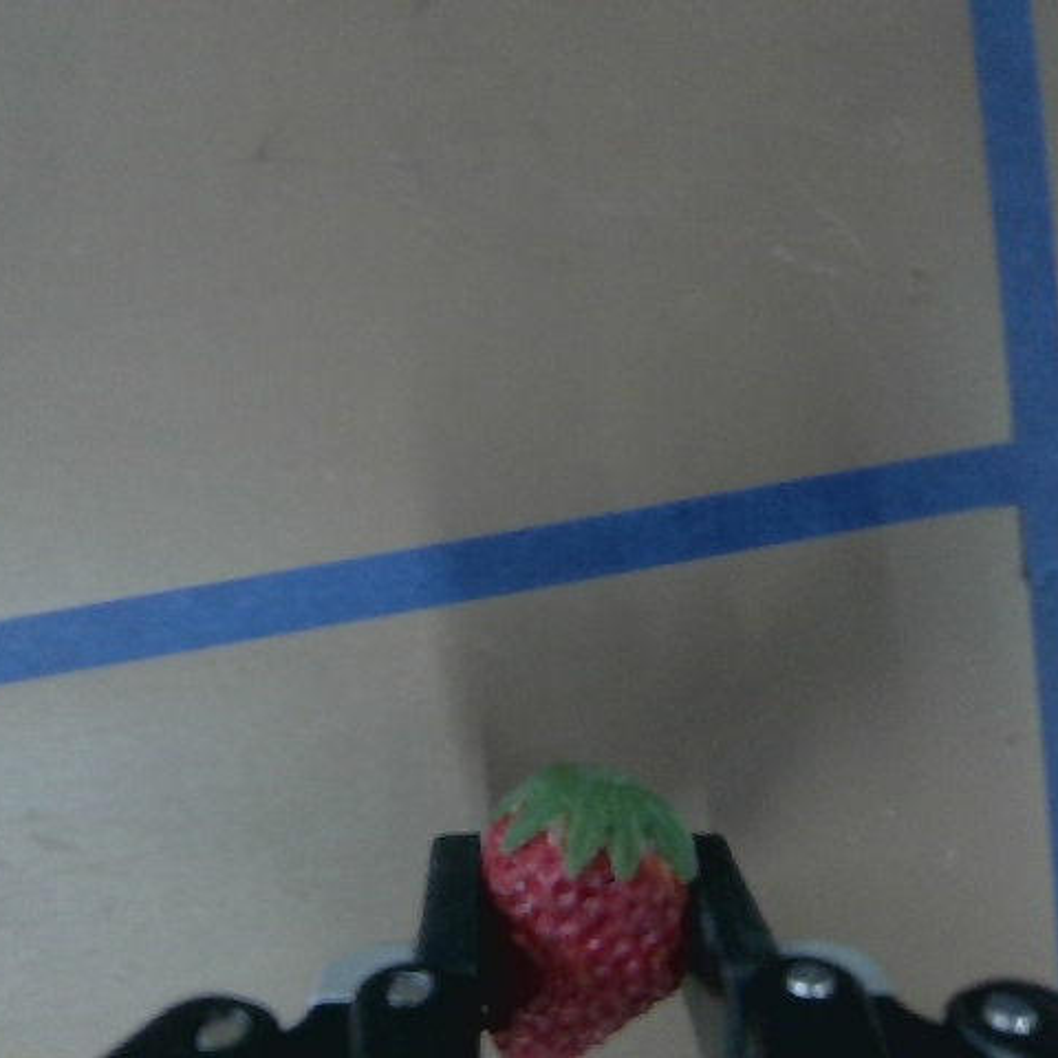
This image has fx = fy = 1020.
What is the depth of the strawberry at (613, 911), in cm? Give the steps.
True span: about 2.5 cm
Edges: (497, 911), (684, 911)
Apparent span = 684 - 497 = 187 px
Distance from the camera = focal length * true span / apparent span = 1020 * 2.5 / 187 = 13.6 cm
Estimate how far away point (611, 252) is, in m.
0.16
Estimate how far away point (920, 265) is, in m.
0.16
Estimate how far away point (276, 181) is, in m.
0.15
